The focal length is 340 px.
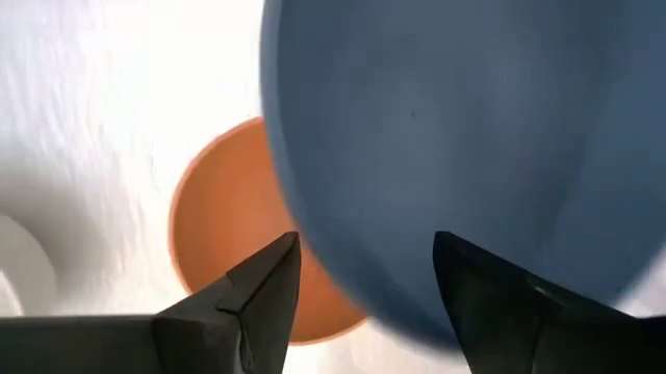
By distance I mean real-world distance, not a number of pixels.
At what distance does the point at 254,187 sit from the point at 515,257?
18.5 cm

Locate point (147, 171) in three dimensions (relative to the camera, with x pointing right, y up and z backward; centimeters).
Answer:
(-14.5, 1.4, -25.7)

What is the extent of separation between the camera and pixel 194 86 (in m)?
0.250

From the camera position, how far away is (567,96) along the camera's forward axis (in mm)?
149

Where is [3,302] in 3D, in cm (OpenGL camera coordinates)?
(-23.8, -8.1, -23.9)

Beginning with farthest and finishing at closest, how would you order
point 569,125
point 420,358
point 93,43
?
1. point 420,358
2. point 93,43
3. point 569,125

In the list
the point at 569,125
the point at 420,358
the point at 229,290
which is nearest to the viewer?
the point at 229,290

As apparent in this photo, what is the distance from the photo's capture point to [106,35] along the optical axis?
23.4 cm

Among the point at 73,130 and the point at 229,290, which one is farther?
the point at 73,130

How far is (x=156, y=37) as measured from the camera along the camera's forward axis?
239 millimetres

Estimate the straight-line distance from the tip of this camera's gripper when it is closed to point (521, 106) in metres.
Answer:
0.101

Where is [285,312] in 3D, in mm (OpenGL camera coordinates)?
(-13, -32, -87)

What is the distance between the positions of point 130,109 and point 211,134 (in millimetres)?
59

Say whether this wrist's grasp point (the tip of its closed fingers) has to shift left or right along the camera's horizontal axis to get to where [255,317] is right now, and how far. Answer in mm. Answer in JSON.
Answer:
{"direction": "left", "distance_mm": 26}

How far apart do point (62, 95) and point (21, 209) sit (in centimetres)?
9.2

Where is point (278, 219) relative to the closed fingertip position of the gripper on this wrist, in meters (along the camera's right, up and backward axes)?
(-0.057, -0.005, -0.161)

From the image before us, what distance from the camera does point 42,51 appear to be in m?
0.230

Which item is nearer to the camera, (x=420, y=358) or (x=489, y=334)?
(x=489, y=334)

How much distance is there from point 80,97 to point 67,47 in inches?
1.33

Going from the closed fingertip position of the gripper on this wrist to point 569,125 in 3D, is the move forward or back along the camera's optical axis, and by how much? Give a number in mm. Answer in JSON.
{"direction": "forward", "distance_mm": 41}

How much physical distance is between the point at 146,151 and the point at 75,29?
9.2 centimetres

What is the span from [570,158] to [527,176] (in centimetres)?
2.1

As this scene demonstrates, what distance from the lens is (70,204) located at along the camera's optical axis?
0.832ft

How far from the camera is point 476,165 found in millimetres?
152

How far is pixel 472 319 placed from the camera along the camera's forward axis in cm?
8.2

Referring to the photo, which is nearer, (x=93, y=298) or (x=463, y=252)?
(x=463, y=252)

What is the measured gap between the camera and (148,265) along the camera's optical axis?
27.4cm
